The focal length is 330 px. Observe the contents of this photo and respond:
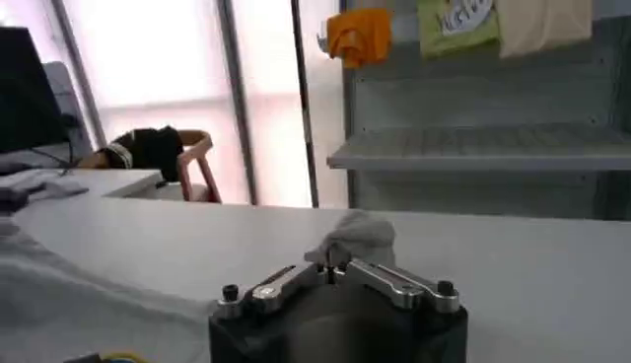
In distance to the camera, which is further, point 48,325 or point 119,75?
point 119,75

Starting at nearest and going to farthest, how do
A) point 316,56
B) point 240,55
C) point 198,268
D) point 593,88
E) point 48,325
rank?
1. point 48,325
2. point 198,268
3. point 593,88
4. point 316,56
5. point 240,55

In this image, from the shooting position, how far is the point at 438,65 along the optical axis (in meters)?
1.21

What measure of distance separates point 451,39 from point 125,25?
196.3 centimetres

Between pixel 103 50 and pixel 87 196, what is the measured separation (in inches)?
71.43

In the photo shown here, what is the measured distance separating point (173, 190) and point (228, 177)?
0.38m

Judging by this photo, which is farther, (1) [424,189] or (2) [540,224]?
(1) [424,189]

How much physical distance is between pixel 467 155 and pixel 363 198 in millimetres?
569

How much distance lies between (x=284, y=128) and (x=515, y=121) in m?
1.09

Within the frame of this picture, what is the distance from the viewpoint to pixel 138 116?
2.16 m

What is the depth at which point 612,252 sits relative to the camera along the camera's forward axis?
0.35 meters

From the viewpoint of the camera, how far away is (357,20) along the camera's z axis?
91.0cm

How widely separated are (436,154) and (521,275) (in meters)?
0.69

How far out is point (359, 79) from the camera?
52.17 inches

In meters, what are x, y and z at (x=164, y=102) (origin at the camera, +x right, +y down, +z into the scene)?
(-0.975, -0.536, 2.041)

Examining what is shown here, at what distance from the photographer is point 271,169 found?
6.232ft

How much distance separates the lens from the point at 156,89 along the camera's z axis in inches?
79.91

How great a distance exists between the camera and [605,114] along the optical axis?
1088 millimetres

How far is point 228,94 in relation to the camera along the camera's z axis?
6.094 ft

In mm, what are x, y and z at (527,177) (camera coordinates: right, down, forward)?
(769, -39, 1192)

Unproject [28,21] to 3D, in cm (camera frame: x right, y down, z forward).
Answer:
(-193.0, -110.1, 215.1)

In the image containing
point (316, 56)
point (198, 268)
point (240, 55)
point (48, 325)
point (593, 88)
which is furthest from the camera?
point (240, 55)

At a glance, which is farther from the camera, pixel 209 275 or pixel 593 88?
pixel 593 88
